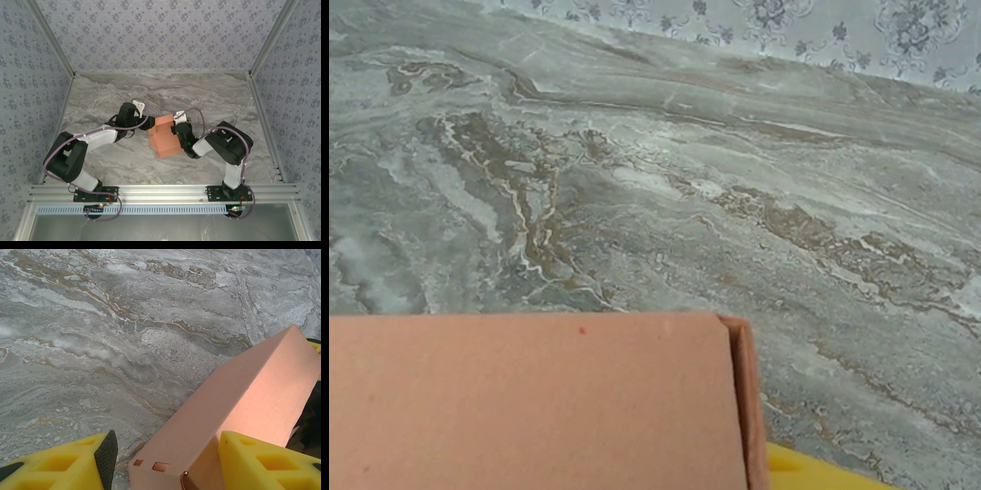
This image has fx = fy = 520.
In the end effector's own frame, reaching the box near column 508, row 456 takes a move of 0.021 m to the left, 0.034 m up and 0.031 m back.
